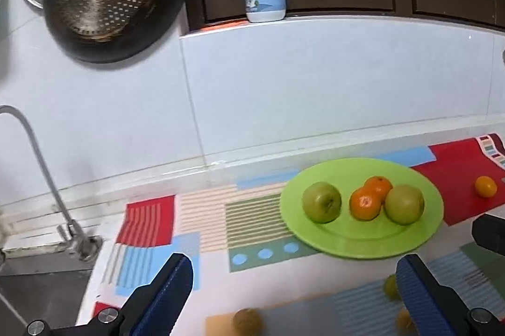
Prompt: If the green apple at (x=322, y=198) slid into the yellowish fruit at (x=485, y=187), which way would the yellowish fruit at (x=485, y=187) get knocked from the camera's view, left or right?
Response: right

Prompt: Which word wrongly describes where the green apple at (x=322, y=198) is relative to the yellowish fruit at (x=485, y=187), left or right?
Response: right

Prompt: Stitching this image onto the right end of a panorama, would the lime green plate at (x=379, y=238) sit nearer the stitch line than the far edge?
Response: no

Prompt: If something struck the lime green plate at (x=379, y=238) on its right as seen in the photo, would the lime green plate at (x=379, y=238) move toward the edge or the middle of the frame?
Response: the middle

